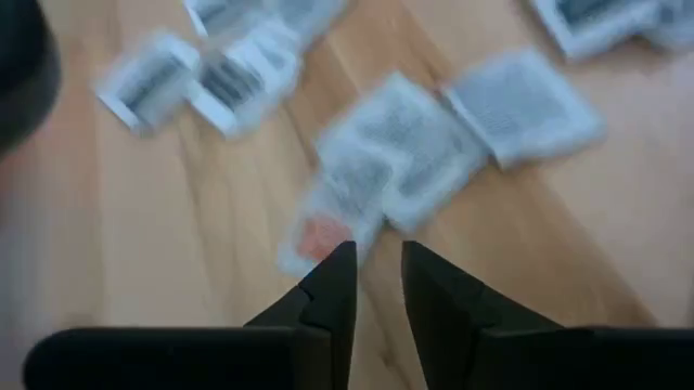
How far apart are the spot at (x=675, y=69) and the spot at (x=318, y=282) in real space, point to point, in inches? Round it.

7

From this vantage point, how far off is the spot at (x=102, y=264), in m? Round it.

0.15

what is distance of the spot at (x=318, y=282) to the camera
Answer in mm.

76

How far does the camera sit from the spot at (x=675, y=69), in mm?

139

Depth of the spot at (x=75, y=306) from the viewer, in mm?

142

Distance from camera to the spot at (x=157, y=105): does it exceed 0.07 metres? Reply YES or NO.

YES

